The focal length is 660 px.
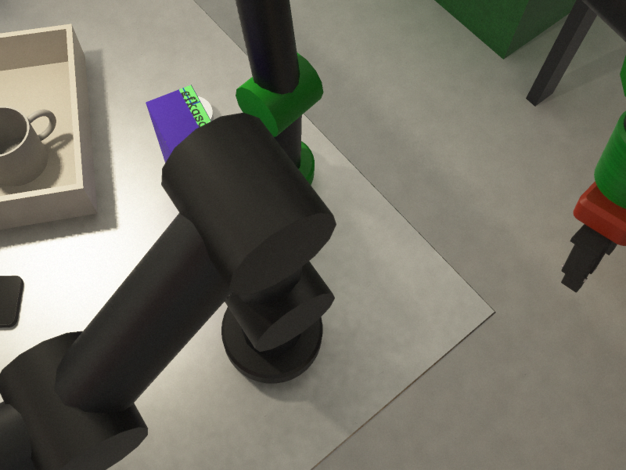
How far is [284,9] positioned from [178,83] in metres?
0.420

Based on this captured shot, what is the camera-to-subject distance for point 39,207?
3.057 feet

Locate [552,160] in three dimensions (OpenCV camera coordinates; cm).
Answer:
(77.5, -24.1, 214.0)

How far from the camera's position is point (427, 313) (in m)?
0.925

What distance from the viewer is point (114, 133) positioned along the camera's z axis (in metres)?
1.039

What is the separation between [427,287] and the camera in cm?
94.2

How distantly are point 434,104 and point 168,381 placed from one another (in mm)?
1604

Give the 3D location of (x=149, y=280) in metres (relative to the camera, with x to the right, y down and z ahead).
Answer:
(-0.136, 0.037, 0.548)

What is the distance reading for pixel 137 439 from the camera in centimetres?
63.9

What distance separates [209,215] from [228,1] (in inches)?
81.48

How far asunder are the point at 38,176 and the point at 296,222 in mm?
649

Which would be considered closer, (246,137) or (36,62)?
(246,137)

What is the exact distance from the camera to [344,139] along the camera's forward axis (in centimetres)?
215.2

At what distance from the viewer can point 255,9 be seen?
0.693m

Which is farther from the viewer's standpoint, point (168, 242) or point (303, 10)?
point (303, 10)

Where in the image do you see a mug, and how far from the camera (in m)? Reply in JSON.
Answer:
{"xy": [28, 152], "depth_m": 0.949}

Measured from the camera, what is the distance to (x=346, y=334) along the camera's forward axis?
2.980 feet

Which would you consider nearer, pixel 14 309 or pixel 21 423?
pixel 21 423
